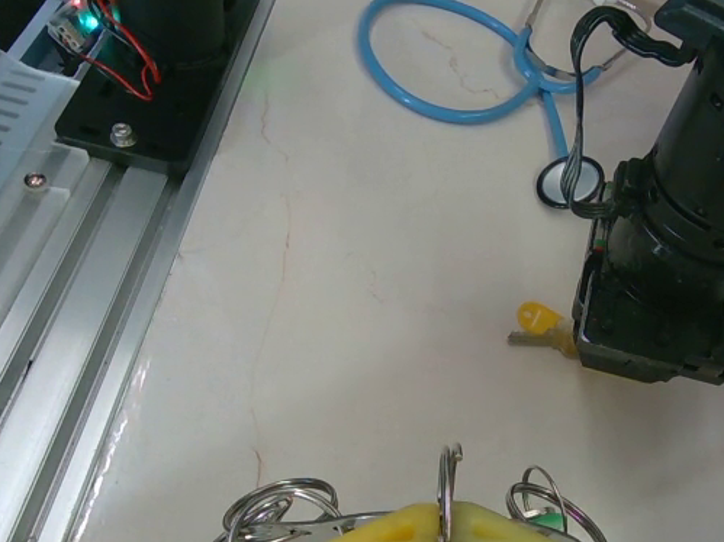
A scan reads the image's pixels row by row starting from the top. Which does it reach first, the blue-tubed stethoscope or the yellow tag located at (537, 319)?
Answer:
The blue-tubed stethoscope
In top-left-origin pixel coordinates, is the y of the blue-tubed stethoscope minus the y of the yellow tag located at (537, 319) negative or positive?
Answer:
Negative
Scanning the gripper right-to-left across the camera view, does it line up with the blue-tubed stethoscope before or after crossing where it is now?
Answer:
Before
